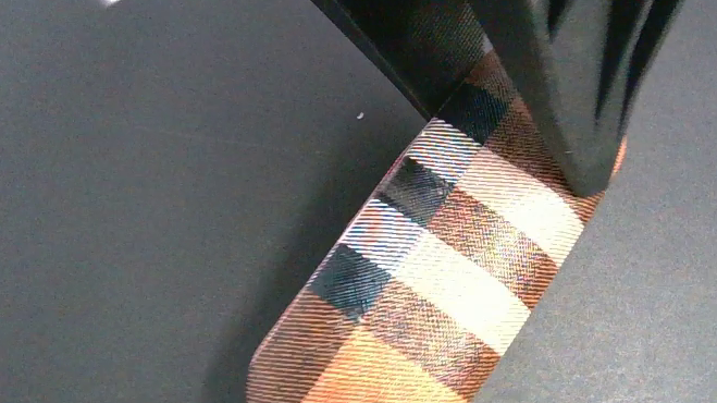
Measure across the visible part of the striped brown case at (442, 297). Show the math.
Physical size ≈ 5.4 cm
Edges: (348, 227), (507, 346)
Size in the image = √((507 - 348)² + (346 - 227)²) = 199 px
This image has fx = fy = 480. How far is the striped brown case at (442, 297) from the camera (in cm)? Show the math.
Depth = focal length · physical size / size in the image = 480 · 5.4 / 199 = 13.0 cm
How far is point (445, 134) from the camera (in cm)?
12.9
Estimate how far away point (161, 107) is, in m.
0.19
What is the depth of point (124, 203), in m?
0.18
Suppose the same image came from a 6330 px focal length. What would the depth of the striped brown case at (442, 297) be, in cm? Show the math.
Depth = focal length · physical size / size in the image = 6330 · 5.4 / 199 = 171.8 cm
